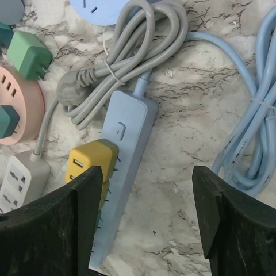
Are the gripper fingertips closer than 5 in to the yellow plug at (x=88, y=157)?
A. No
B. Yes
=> B.
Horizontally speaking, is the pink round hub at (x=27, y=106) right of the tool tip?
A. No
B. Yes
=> A.
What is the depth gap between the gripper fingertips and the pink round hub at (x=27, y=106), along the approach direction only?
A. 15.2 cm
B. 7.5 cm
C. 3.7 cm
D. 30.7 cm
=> A.
